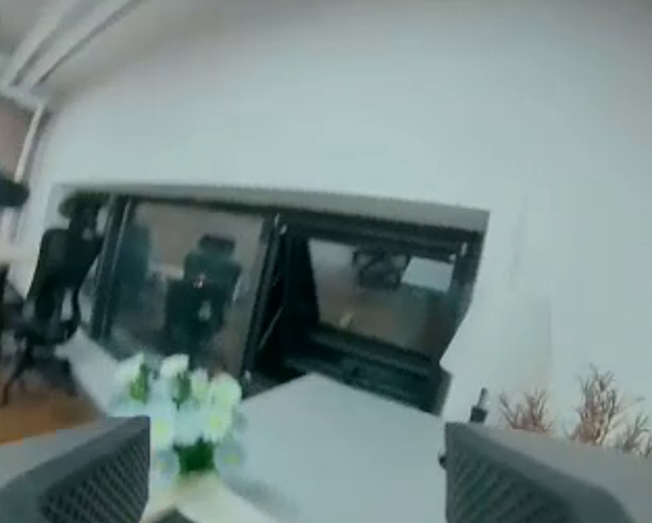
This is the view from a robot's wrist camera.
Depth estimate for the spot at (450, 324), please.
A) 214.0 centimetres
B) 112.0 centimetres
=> B
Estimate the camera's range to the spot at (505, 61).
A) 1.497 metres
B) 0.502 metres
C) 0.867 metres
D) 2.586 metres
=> C
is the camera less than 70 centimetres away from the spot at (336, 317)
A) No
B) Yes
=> A
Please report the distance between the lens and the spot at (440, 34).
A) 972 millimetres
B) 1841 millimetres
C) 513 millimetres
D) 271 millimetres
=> A
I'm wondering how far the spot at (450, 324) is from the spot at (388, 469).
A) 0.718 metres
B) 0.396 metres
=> A
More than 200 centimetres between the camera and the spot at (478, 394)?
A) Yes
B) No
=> B
